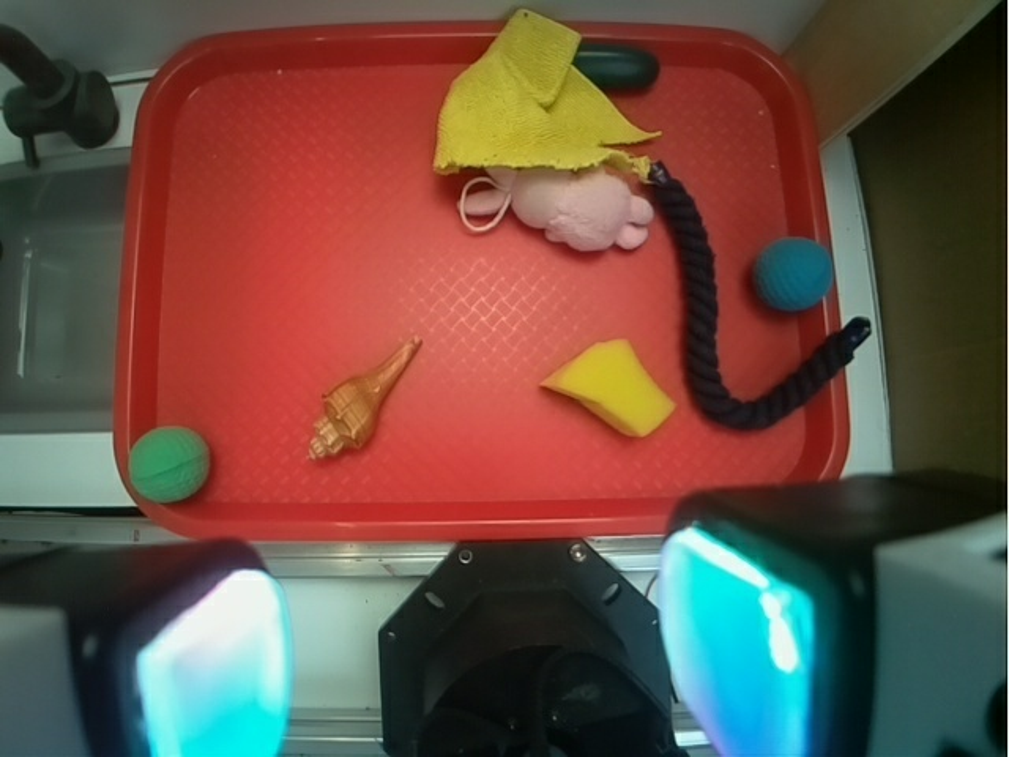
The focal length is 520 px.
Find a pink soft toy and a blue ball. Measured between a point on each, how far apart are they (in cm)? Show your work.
Pink soft toy: at (584, 210), depth ≈ 27.7 cm
Blue ball: at (789, 272), depth ≈ 27.8 cm
Difference in the image plane ≈ 11.8 cm
Depth difference = 27.8 - 27.7 = 0.1 cm
Total distance = √(difference in the image plane² + depth difference²) = √(11.8² + 0.1²) = 11.8 cm
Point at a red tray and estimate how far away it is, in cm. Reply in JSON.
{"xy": [286, 190], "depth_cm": 30.2}
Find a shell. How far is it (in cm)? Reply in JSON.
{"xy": [361, 401], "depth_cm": 27.8}
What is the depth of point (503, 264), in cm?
29.9
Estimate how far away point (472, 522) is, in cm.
27.0
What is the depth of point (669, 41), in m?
0.298
